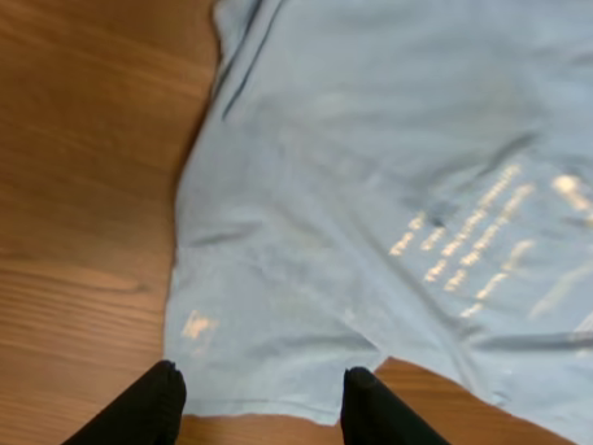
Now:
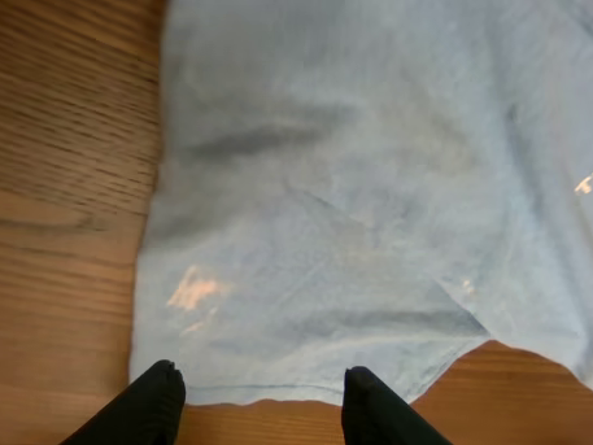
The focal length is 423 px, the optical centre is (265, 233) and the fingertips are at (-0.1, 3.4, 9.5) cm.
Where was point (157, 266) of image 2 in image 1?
[175, 310]
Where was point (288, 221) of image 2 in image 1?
[241, 280]
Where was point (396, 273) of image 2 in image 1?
[311, 310]
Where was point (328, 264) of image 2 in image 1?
[270, 306]
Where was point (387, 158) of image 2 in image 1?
[283, 244]
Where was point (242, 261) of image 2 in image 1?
[220, 306]
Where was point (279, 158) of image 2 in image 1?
[230, 247]
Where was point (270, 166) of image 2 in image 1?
[225, 250]
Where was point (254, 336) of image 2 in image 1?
[236, 358]
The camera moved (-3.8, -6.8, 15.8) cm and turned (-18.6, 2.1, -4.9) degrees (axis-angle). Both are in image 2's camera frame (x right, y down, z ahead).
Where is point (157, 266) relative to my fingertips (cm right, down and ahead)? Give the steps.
Match in image 1: (175, 310)
Lens distortion: small
With the camera's turn undone = (175, 310) rotated by (18.6, -2.1, 4.9) degrees = (158, 163)
Parallax in y = 163 - 266 = -103 px
Pixels from centre = 163 - 233 = -70 px
Depth = (focal length × move down - pixels from centre × move ahead) / parallax = (423 × (-6.8) - (-70) × 15.8) / (-103) = (-2876.4 - (-1106)) / (-103) = -1770.4 / (-103) = 17.2 cm
Right of the camera = (x - centre x) × depth / focal length = (157 - 265) × 17.2 / 423 = -4.4 cm
Down from the camera = (y - centre y) × depth / focal length = (266 - 233) × 17.2 / 423 = 1.3 cm
Offset = (right, down, depth) - fingertips = (-4.4, 1.3, 17.2) - (-0.1, 3.4, 9.5) = (-4.3, -2.1, 7.7) cm
Would closing now pinch that exact spot? no
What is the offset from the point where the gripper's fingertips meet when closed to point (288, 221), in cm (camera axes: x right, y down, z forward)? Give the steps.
Match in image 1: (241, 280)
Lens distortion: small
With the camera's turn undone = (241, 280) rotated by (18.6, -2.1, 4.9) degrees = (227, 138)
Parallax in y = 138 - 221 = -83 px
Pixels from centre = 138 - 233 = -95 px
Depth = (focal length × move down - pixels from centre × move ahead) / parallax = (423 × (-6.8) - (-95) × 15.8) / (-83) = (-2876.4 - (-1501)) / (-83) = -1375.4 / (-83) = 16.6 cm
Right of the camera = (x - centre x) × depth / focal length = (288 - 265) × 16.6 / 423 = 0.9 cm
Down from the camera = (y - centre y) × depth / focal length = (221 - 233) × 16.6 / 423 = -0.5 cm
Offset = (right, down, depth) - fingertips = (0.9, -0.5, 16.6) - (-0.1, 3.4, 9.5) = (1.0, -3.9, 7.1) cm
Would closing now pinch that exact spot? no
